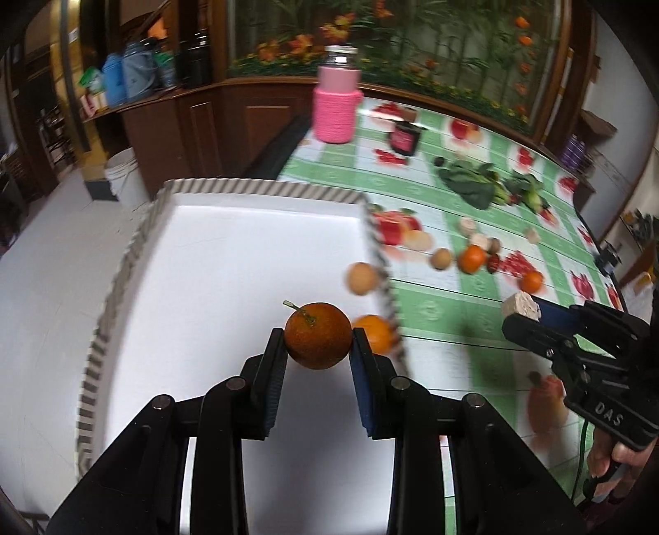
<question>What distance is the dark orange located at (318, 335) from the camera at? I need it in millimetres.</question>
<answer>~102 millimetres.</answer>
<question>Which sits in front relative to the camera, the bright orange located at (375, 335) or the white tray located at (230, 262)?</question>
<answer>The bright orange.</answer>
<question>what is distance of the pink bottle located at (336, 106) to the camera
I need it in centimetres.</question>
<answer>~36 centimetres.</answer>
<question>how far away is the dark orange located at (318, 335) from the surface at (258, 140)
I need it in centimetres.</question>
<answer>~139 centimetres.</answer>
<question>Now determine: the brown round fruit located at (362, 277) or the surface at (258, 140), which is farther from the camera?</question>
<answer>The surface at (258, 140).</answer>
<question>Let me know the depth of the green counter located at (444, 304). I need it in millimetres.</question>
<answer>~228 millimetres.</answer>
